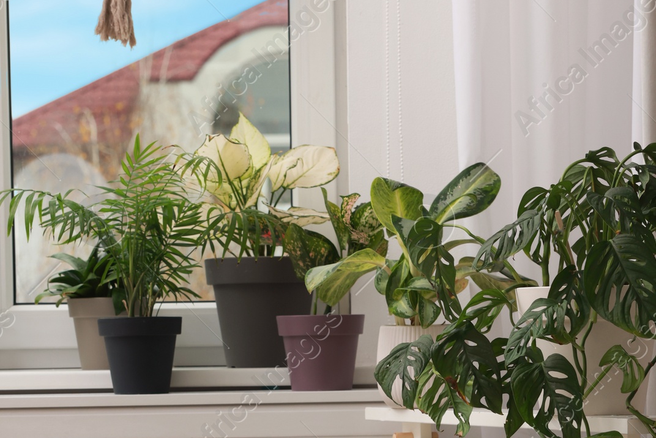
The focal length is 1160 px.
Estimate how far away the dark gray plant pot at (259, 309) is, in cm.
193.1
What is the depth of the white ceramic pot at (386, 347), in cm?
164.9
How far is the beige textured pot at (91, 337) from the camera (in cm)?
198.6
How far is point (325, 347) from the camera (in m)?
1.84
